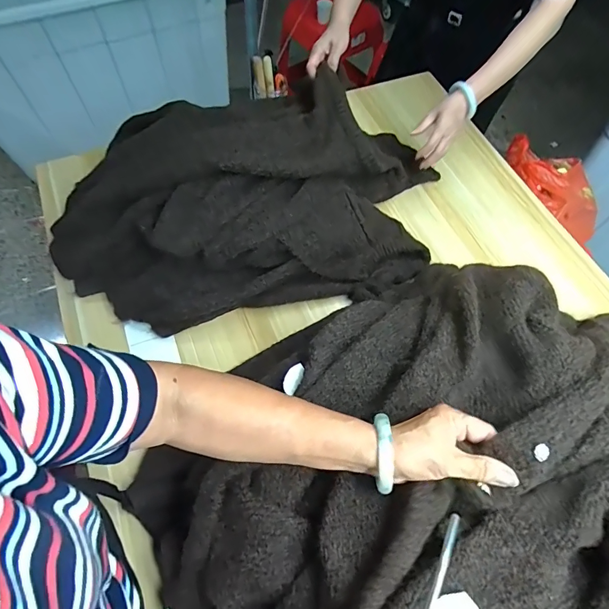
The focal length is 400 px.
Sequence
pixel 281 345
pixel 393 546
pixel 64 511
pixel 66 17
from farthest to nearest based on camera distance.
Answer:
pixel 66 17, pixel 281 345, pixel 393 546, pixel 64 511

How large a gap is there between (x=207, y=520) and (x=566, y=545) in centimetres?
34.2

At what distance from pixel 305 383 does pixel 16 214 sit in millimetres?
1600

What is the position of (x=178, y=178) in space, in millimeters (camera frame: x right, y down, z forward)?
(-191, -191, 602)

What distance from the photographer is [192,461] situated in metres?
0.558

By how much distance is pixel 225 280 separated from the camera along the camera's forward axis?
2.221 feet

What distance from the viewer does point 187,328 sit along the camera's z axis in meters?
0.680

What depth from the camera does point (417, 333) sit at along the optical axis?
480 millimetres

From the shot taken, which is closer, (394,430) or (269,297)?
(394,430)

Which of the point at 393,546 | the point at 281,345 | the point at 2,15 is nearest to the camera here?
the point at 393,546

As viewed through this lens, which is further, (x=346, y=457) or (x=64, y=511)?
(x=346, y=457)

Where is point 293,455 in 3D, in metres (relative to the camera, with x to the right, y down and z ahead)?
(-0.011, 0.139, 0.368)

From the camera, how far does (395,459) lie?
35.2cm

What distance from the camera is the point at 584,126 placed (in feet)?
6.294

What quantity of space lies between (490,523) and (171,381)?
303 mm

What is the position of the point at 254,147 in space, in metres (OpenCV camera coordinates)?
(-0.079, -0.249, 0.634)

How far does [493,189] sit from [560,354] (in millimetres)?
575

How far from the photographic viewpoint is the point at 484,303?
0.472 metres

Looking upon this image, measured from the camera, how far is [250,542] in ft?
1.340

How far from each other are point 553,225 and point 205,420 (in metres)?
0.823

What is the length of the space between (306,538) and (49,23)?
4.476ft

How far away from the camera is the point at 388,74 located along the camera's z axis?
1157 millimetres

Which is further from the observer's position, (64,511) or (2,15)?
(2,15)
